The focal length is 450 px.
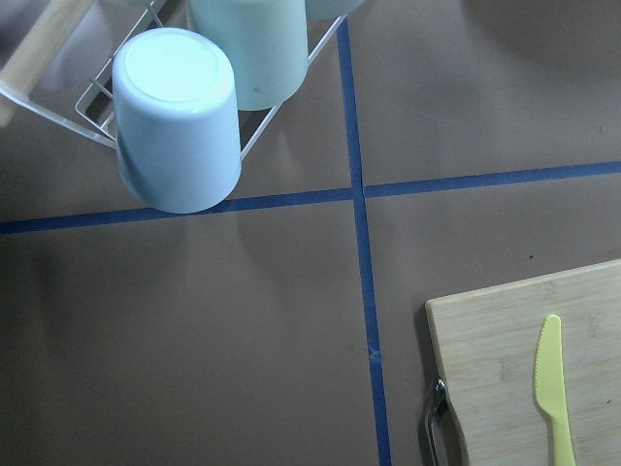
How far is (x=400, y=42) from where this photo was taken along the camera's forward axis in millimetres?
370

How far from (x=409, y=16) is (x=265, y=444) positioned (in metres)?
0.37

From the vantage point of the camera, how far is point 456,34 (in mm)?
370

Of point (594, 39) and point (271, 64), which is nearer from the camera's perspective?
point (271, 64)

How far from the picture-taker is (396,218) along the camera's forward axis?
367 millimetres

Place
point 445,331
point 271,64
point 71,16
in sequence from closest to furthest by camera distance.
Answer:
1. point 71,16
2. point 271,64
3. point 445,331

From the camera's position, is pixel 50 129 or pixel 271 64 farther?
pixel 50 129

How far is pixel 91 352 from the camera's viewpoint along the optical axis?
0.36 m

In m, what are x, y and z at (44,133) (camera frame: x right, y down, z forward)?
(-0.217, -0.083, 0.366)

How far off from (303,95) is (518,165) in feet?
0.61

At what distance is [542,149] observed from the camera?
1.212ft

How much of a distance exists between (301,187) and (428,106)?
0.12m

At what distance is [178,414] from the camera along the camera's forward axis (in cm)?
36.2

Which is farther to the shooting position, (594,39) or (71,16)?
(594,39)

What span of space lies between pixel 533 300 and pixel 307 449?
8.49 inches

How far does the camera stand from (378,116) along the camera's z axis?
36.9cm

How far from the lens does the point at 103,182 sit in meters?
0.37

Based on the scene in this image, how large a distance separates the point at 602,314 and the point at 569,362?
0.05m

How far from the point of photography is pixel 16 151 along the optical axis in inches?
14.39

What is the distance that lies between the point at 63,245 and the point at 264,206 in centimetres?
16.4

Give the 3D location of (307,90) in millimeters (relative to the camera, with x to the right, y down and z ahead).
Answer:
(-3, -118, 369)

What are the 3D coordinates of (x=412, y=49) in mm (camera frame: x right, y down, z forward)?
(83, -152, 370)

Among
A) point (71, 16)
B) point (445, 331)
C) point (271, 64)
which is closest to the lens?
point (71, 16)
